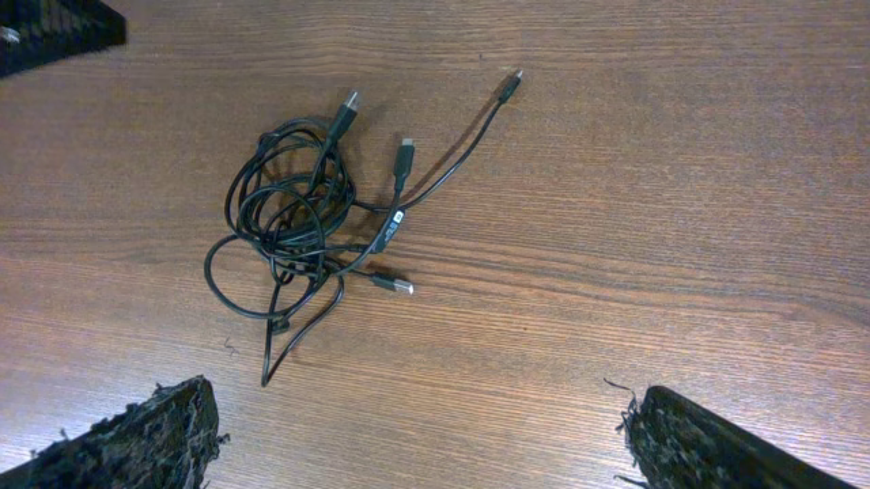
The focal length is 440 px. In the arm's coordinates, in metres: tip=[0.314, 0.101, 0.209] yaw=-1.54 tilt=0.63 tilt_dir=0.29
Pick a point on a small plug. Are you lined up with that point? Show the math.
Small plug: pixel (394, 284)
Where the gripper would land if lowered vertically: (491, 350)
Offset right in the picture ≈ -0.069 m
Offset up in the picture ≈ 0.046 m
Picture right, in the arm's axes = (cos(yaw), sin(yaw)) = (cos(-1.54), sin(-1.54)) = (0.031, -1.000)
Picture up, in the arm's axes = (-sin(yaw), cos(yaw)) = (1.000, 0.031)
Move = offset right × picture right + offset up × picture up = -0.069 × (0.031, -1.000) + 0.046 × (1.000, 0.031) = (0.044, 0.070) m
Goal = tip + move = (0.314, 0.101) + (0.044, 0.070) = (0.358, 0.171) m
Length of the move = √(0.044² + 0.070²) = 0.083 m
Lined up (within 0.02 m)? 0.083 ≥ 0.02, so no
